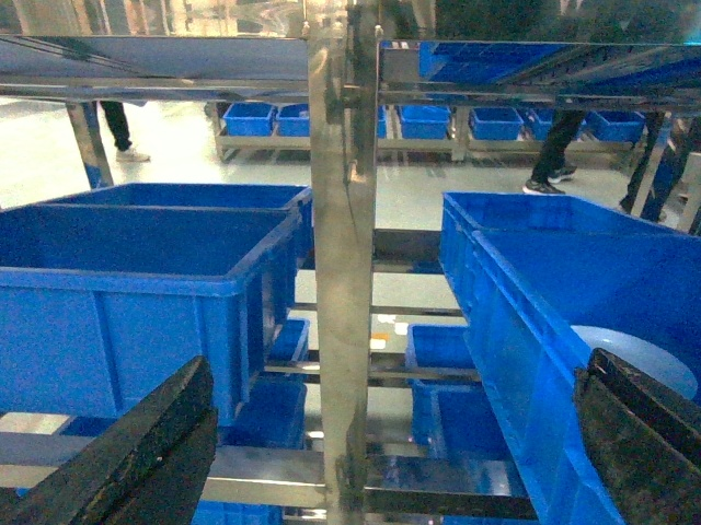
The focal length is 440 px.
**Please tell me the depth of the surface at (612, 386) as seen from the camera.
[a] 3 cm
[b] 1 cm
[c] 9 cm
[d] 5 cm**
c

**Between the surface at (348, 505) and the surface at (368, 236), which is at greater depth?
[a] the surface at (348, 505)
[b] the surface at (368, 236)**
a

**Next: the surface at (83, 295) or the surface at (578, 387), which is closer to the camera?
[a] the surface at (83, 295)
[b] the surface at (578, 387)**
b

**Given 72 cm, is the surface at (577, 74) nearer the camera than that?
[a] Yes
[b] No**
a

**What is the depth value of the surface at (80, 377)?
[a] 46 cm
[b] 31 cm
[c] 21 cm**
a

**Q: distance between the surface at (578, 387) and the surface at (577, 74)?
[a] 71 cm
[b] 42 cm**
b

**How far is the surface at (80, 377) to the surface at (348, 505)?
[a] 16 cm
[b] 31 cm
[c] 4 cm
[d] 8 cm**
b

